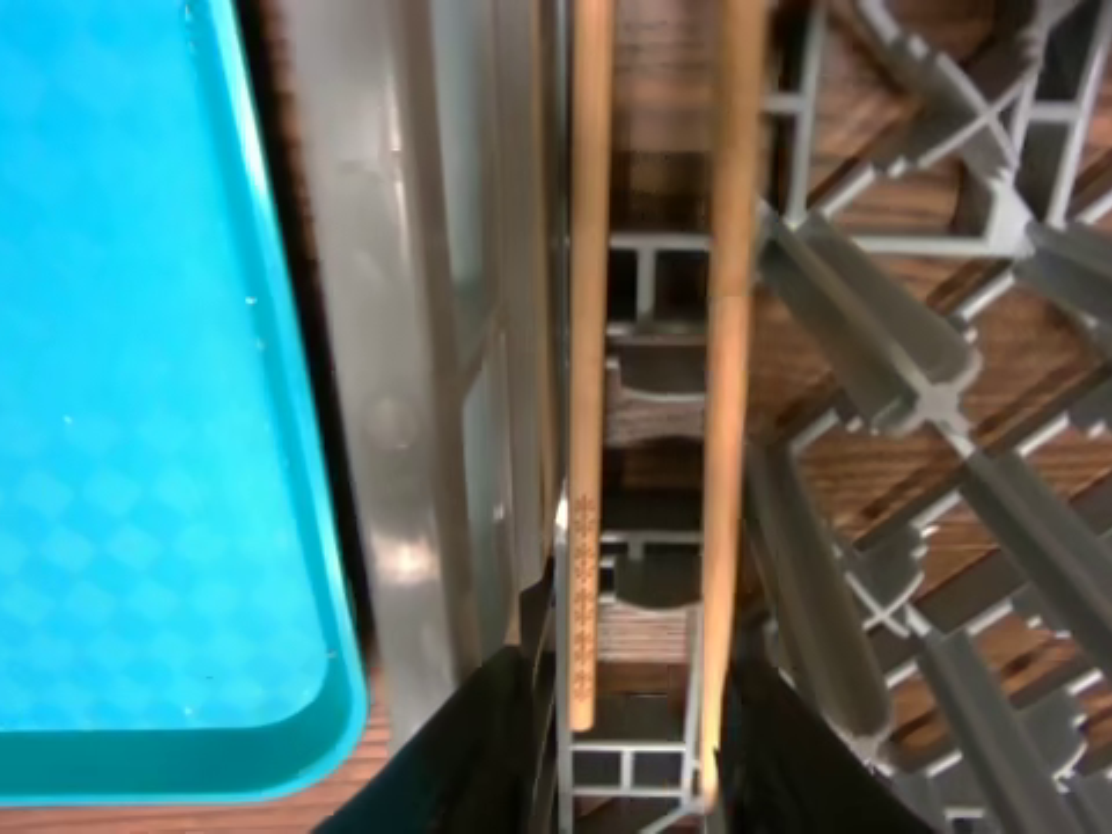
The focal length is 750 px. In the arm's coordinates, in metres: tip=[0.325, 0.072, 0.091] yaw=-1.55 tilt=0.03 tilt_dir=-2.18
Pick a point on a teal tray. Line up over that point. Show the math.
Teal tray: pixel (77, 348)
Spot straight below the gripper: (615, 407)
Gap right in the image ≈ -0.126 m
Gap up in the image ≈ 0.011 m
Image right, in the arm's axes = (cos(yaw), sin(yaw)) = (cos(-1.55), sin(-1.55)) = (0.021, -1.000)
Image up, in the arm's axes = (-sin(yaw), cos(yaw)) = (1.000, 0.021)
Move = gap right · image right + gap up · image up = -0.126 · (0.021, -1.000) + 0.011 · (1.000, 0.021) = (0.008, 0.126) m
Goal = tip + move = (0.325, 0.072) + (0.008, 0.126) = (0.333, 0.198) m
Distance to move = √(0.008² + 0.126²) = 0.126 m
Lined up to begin with (within 0.02 m)? 0.126 ≥ 0.02, so no
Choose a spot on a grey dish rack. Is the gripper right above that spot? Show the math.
Grey dish rack: pixel (978, 464)
Spot straight below the gripper: (615, 407)
Gap right in the image ≈ 0.085 m
Gap up in the image ≈ -0.012 m
Image right, in the arm's axes = (cos(yaw), sin(yaw)) = (cos(-1.55), sin(-1.55)) = (0.021, -1.000)
Image up, in the arm's axes = (-sin(yaw), cos(yaw)) = (1.000, 0.021)
Move = gap right · image right + gap up · image up = 0.085 · (0.021, -1.000) + (-0.012) · (1.000, 0.021) = (-0.010, -0.085) m
Goal = tip + move = (0.325, 0.072) + (-0.010, -0.085) = (0.315, -0.013) m
Distance to move = √((-0.010)² + (-0.085)²) = 0.086 m
Lined up (within 0.02 m)? 0.086 ≥ 0.02, so no
